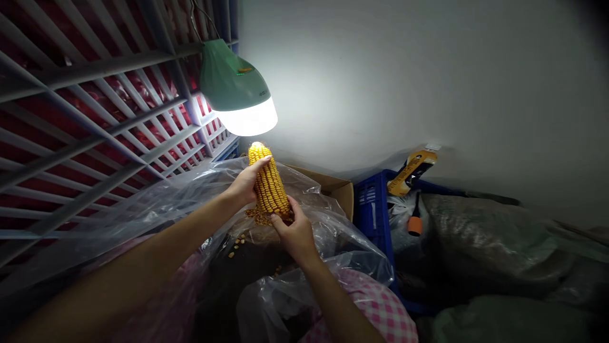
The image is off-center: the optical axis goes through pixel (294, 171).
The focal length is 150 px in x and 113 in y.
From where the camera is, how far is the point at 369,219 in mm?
482

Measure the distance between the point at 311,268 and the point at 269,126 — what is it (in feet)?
0.998

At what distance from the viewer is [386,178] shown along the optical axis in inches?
20.70

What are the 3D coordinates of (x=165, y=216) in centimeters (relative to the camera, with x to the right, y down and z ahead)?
(-19.1, 8.8, 22.1)

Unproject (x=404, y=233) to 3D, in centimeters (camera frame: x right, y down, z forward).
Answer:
(31.1, 23.5, 42.3)

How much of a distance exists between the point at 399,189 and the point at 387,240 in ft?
0.668

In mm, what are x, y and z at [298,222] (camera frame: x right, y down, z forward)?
(7, 112, 245)

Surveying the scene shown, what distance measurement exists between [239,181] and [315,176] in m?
0.376

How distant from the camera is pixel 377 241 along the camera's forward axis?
15.83 inches

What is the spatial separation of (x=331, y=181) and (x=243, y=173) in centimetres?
42.1

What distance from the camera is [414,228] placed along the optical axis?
407mm

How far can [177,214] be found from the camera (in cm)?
23.4

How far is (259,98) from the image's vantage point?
0.216 m

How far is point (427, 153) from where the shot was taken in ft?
1.371

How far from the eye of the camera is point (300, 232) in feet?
0.762

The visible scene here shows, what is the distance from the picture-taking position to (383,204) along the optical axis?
0.440 m
